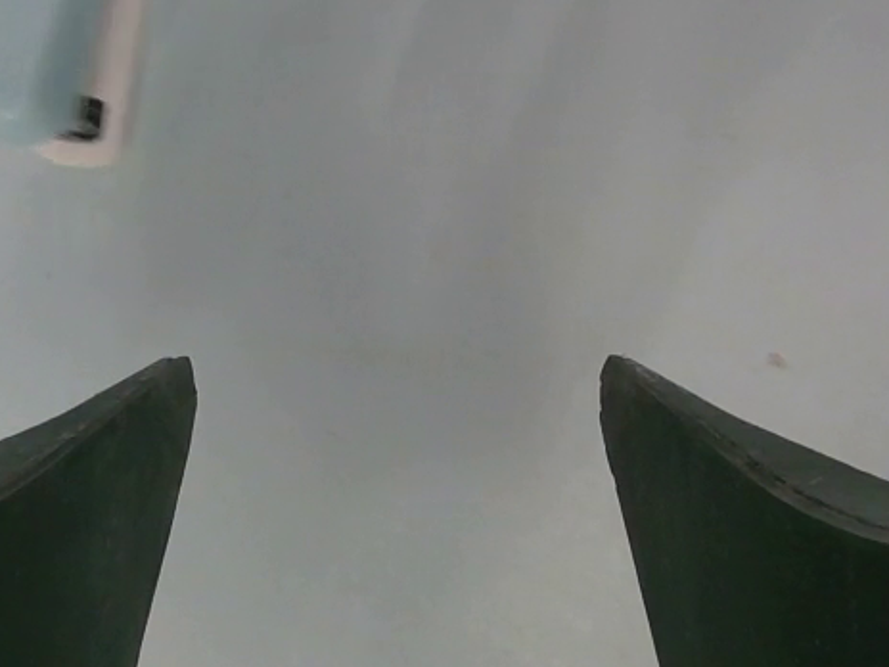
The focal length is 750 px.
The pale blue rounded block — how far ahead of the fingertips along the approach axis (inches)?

3.9 inches

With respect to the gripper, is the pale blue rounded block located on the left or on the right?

Left

